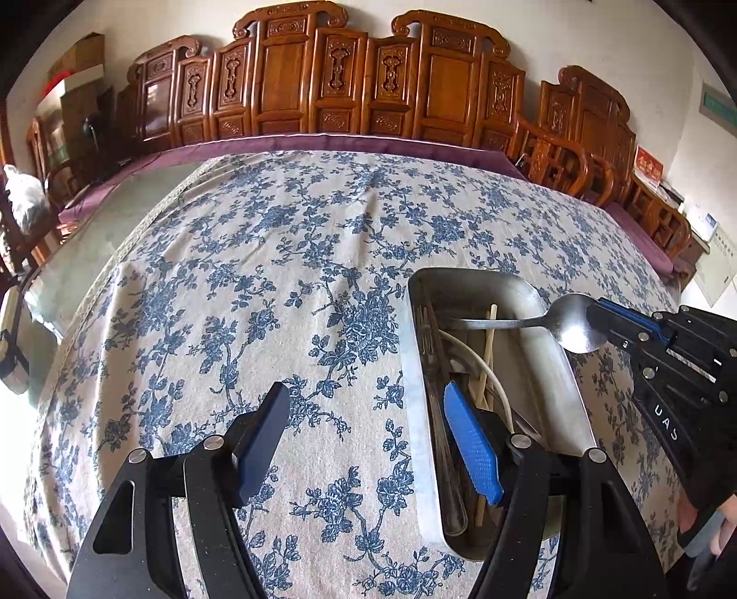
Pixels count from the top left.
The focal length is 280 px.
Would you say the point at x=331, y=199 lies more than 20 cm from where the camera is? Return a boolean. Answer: true
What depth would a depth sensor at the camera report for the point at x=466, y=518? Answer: 14.2 cm
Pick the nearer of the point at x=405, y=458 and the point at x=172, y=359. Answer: the point at x=405, y=458
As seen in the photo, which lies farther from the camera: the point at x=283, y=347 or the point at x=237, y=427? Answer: the point at x=283, y=347
